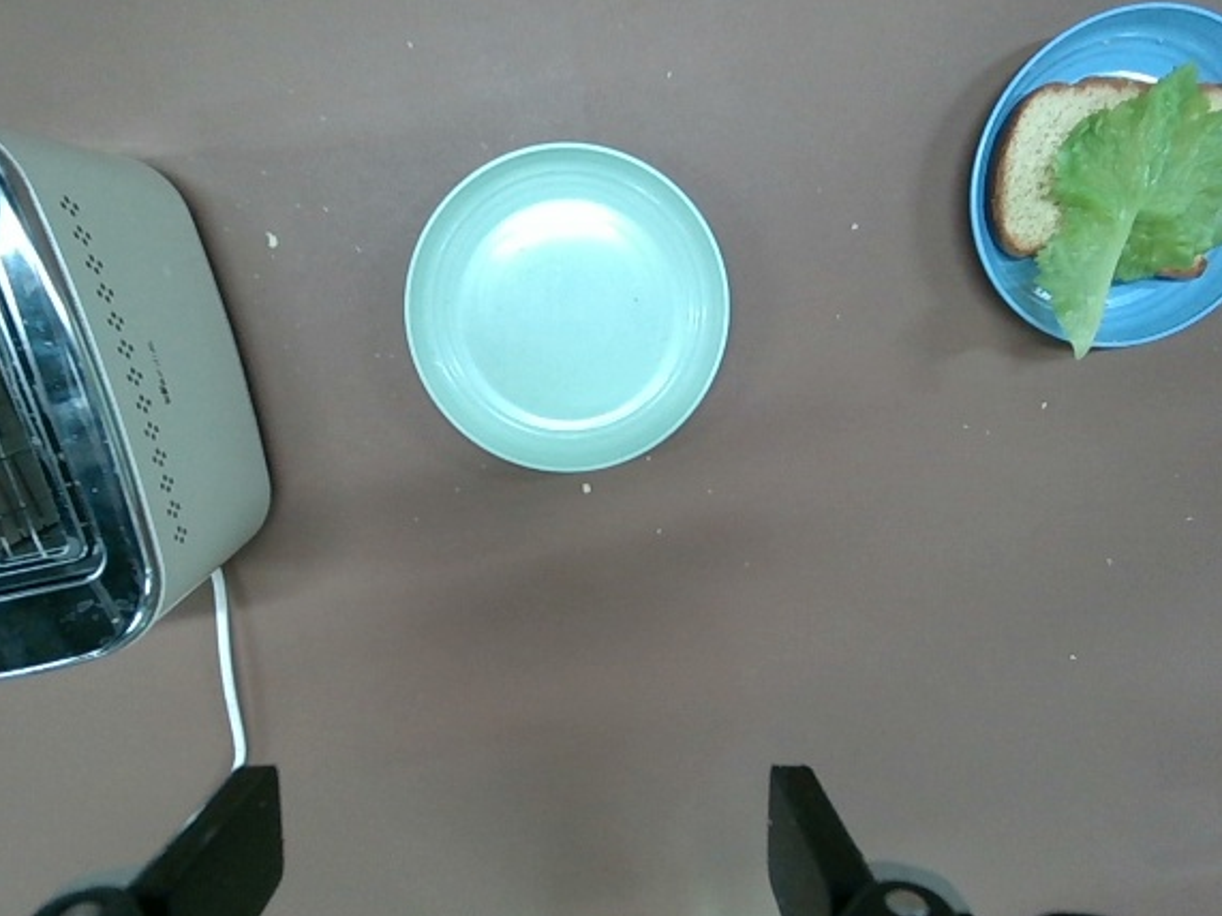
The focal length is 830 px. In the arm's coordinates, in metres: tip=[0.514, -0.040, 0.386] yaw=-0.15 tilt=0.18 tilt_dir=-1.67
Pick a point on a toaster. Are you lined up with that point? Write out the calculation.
Toaster: pixel (75, 454)
Spot straight below the gripper: (557, 406)
Error right in the picture ≈ -0.207 m
Error up in the picture ≈ 0.018 m (as if seen from straight overhead; perspective puts the point's pixel below the landing spot)
Picture right, in the arm's axes = (cos(yaw), sin(yaw)) = (cos(-0.15), sin(-0.15)) = (0.989, -0.149)
Picture up, in the arm's axes = (-sin(yaw), cos(yaw)) = (0.149, 0.989)
Move = error right × picture right + error up × picture up = -0.207 × (0.989, -0.149) + 0.018 × (0.149, 0.989) = (-0.202, 0.049) m
Target = tip + move = (0.514, -0.040) + (-0.202, 0.049) = (0.312, 0.009) m
Length of the move = √((-0.202)² + 0.049²) = 0.208 m
Lined up (within 0.02 m)? 0.208 ≥ 0.02, so no
